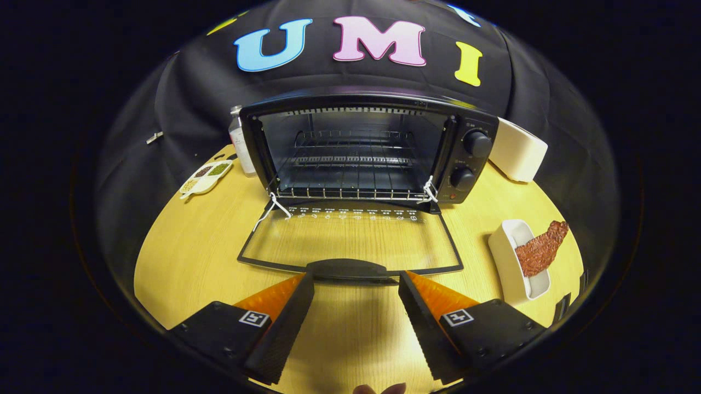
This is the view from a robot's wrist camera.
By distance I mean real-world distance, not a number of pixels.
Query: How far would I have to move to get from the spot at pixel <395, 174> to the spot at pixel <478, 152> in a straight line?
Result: 153 millimeters
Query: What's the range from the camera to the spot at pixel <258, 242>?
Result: 229 millimeters
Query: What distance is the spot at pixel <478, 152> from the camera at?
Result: 179 millimeters
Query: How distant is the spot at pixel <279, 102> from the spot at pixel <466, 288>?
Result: 330 millimeters
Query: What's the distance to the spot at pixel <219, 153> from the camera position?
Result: 505 millimeters
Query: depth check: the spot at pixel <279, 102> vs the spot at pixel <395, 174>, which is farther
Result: the spot at pixel <395, 174>
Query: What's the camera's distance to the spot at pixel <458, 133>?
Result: 172 millimeters
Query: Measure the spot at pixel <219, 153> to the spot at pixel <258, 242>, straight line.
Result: 542 millimeters
